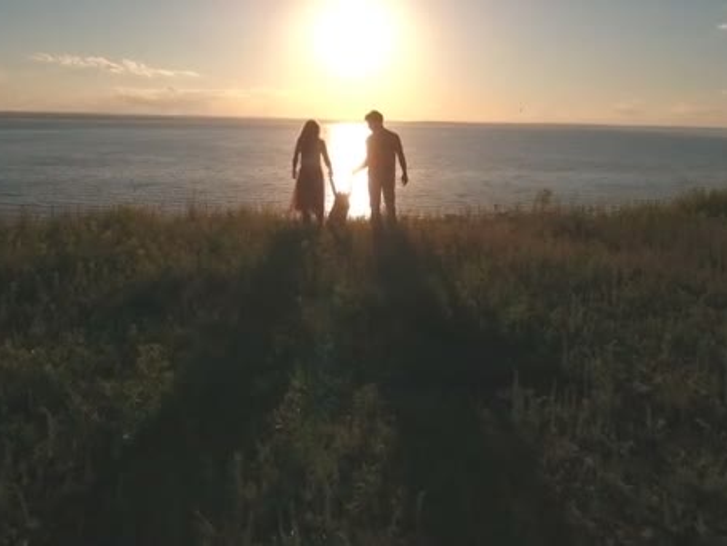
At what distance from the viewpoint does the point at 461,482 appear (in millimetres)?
4753

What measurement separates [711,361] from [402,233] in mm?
6180

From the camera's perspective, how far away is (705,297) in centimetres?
880

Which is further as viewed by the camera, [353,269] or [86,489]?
[353,269]

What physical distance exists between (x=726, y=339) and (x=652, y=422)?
2.08 metres

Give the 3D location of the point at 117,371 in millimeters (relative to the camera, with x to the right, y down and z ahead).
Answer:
(-2068, 823, 6265)

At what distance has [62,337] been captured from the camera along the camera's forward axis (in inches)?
271

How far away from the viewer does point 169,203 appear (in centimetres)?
2611

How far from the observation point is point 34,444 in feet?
16.4

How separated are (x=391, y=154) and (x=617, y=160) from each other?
5843 centimetres

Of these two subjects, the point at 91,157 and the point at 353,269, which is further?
the point at 91,157

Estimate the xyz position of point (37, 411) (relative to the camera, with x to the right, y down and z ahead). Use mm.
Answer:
(-2386, 1009, 5442)

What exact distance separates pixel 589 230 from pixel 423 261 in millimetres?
4887

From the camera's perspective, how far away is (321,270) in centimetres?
957

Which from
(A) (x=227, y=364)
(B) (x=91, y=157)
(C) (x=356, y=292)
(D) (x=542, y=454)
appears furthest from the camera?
(B) (x=91, y=157)

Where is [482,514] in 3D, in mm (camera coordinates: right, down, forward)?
(695, 1415, 4439)

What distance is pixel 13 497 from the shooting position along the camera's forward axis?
4.37 m

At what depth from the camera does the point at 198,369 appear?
633 centimetres

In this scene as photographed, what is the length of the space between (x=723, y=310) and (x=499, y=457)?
460 centimetres

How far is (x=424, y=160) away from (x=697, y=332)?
182ft

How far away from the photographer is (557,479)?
482 centimetres

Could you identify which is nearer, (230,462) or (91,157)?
(230,462)

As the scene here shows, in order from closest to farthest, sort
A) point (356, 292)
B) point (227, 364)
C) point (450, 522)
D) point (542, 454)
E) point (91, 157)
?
point (450, 522) → point (542, 454) → point (227, 364) → point (356, 292) → point (91, 157)
